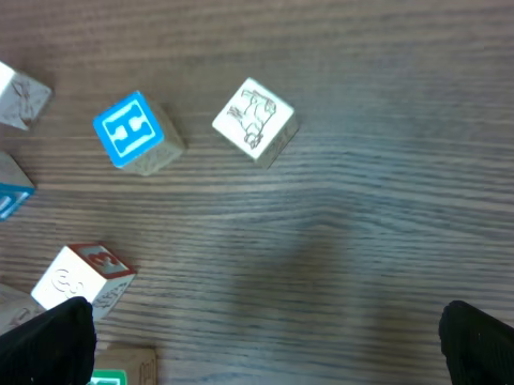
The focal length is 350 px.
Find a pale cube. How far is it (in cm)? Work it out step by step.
Pixel: (89, 274)
Opposite edges: (53, 262), (113, 305)
Span in the image = sqrt((113 - 53)^2 + (305 - 262)^2) = 74 px
Physical span: about 3.9 cm
Depth = focal length * physical span / span in the image = 350 * 3.9 / 74 = 18.4 cm
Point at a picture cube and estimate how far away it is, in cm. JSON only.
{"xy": [5, 95], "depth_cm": 19.2}
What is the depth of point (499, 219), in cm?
17.5
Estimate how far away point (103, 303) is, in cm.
18.1
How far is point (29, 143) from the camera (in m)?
0.22
